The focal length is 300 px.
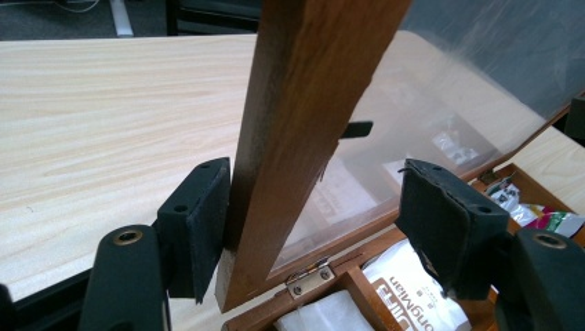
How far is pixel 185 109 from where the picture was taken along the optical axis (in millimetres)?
273

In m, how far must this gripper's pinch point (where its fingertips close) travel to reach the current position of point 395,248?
0.086

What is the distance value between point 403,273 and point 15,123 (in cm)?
28.7

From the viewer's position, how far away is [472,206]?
2.78 inches

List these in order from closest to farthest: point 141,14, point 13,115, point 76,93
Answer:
1. point 13,115
2. point 76,93
3. point 141,14

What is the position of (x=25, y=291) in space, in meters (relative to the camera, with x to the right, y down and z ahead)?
(-0.136, 0.064, 0.152)

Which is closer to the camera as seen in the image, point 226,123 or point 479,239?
point 479,239

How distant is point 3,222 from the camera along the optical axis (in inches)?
6.75

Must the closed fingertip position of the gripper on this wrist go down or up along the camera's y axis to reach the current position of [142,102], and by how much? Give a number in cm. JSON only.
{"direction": "up", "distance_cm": 6.4}

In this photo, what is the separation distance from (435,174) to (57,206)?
21.4 centimetres

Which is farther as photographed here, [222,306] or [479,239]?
[222,306]

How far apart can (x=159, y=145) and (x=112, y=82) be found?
0.307ft

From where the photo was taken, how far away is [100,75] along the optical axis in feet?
0.907

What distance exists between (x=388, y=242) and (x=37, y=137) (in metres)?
0.251

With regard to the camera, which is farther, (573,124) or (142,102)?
(142,102)

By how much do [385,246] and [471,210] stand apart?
10.1 cm

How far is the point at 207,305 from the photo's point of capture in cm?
16.8

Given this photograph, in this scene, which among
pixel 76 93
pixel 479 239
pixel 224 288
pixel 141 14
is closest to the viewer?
pixel 479 239

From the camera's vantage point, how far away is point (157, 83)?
0.289m

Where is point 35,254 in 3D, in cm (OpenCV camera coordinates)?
(-14.2, 4.9, 16.4)

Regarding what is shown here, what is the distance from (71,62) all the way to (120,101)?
0.241 feet

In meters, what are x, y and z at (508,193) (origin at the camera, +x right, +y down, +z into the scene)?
(0.167, 0.022, 0.230)

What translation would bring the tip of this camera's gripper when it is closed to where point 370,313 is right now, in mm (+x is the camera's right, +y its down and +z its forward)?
(27, 62, 25)

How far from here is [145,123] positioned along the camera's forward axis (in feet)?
0.821

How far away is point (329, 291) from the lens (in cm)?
15.0

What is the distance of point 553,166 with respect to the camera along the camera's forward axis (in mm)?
366

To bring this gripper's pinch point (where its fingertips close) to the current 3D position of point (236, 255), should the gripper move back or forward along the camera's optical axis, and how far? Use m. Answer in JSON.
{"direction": "back", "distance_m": 0.029}
